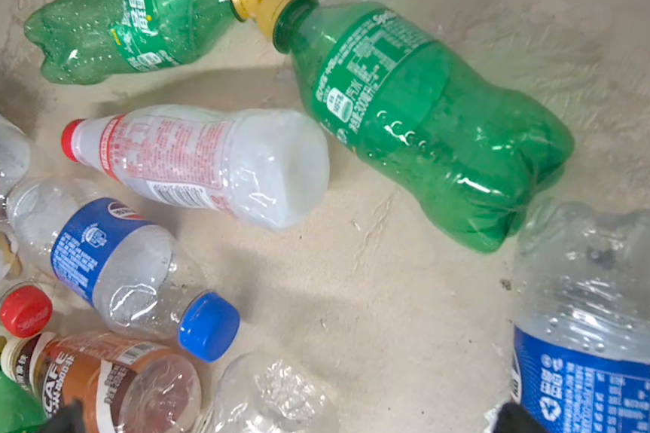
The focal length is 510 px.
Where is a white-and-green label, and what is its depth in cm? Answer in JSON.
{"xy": [379, 41], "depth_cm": 21.4}
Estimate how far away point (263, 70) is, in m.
0.31
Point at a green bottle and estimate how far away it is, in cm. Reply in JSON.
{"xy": [459, 138], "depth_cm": 19.5}
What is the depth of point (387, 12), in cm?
22.7
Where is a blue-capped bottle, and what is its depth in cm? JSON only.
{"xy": [615, 277], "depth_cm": 16.5}
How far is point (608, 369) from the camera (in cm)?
16.2
